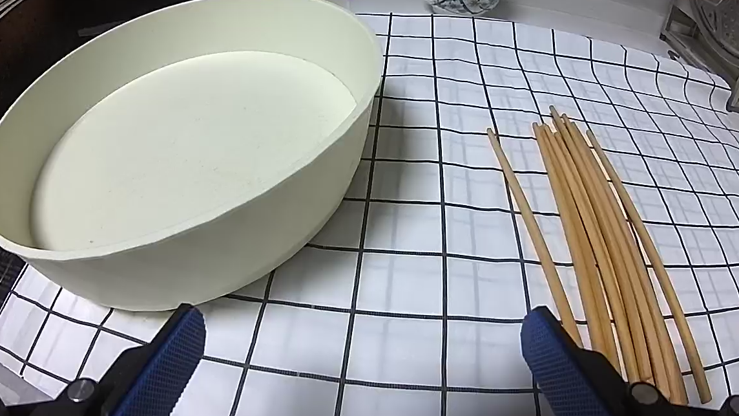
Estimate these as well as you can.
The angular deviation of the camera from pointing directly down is 41 deg.
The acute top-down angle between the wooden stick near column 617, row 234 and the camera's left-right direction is 75 deg.
